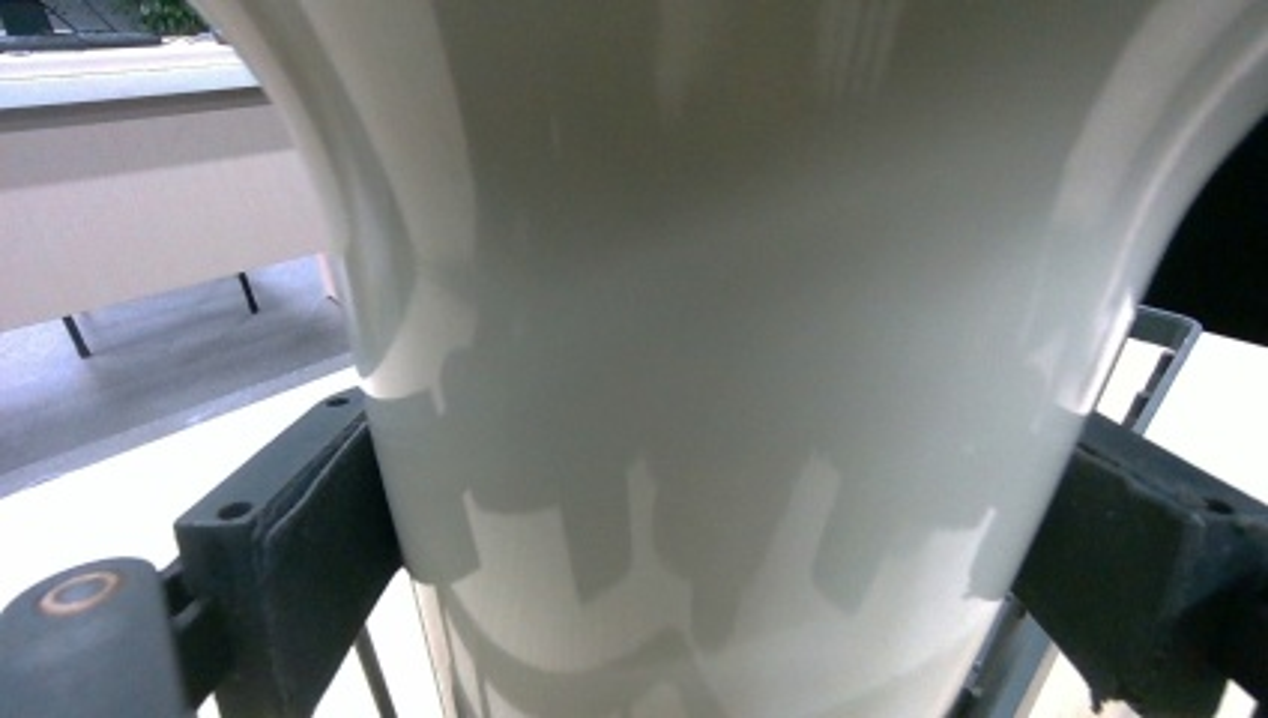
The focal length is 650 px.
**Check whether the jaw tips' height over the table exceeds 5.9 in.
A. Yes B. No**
B.

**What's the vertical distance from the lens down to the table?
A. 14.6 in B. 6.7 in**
B.

